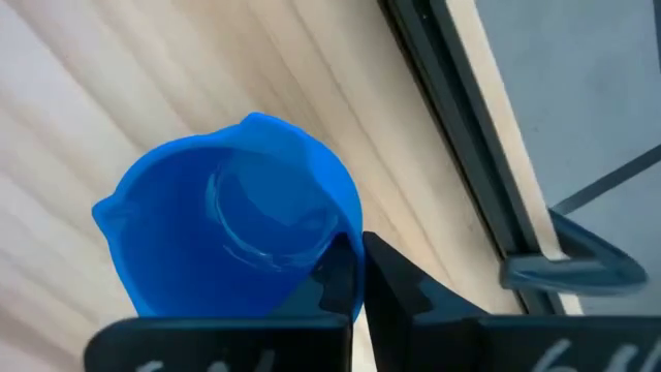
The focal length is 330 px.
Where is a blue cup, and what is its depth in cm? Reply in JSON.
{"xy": [225, 212], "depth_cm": 13.7}
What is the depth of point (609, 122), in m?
1.111
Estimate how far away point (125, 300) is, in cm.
18.9
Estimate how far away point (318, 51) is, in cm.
15.8
